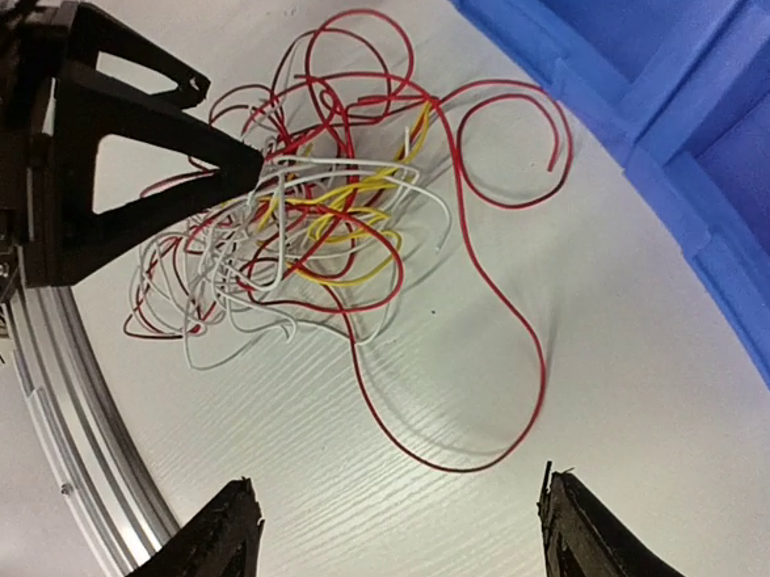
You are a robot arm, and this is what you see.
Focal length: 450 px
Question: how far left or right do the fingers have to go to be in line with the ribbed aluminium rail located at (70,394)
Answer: About 24.2 cm to the left.

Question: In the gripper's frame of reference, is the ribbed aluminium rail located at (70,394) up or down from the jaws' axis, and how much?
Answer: Shift 10.7 cm down.

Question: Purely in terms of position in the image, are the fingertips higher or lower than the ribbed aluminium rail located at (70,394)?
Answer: In the image, the fingertips appear lower than the ribbed aluminium rail located at (70,394).

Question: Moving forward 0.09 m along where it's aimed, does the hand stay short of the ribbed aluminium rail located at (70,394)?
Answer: yes

